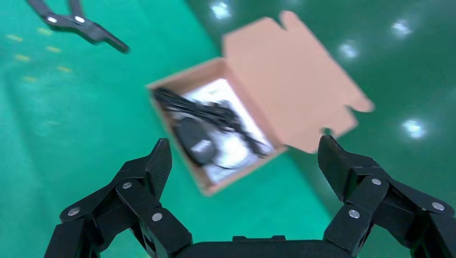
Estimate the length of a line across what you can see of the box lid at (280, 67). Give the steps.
Real span ~ 33.4 cm
Edge pixels: (245, 26), (339, 135)
Apparent span = sqrt((339 - 245)**2 + (135 - 26)**2) = 144 px
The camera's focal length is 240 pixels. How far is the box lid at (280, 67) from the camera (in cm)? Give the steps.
Distance from the camera = focal length * real span / apparent span = 240 * 33.4 / 144 = 55.7 cm
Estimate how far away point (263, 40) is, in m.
0.557
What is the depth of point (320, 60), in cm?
55.4
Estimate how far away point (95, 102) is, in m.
0.423
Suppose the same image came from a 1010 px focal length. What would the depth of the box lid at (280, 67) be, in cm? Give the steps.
Distance from the camera = focal length * real span / apparent span = 1010 * 33.4 / 144 = 234.3 cm
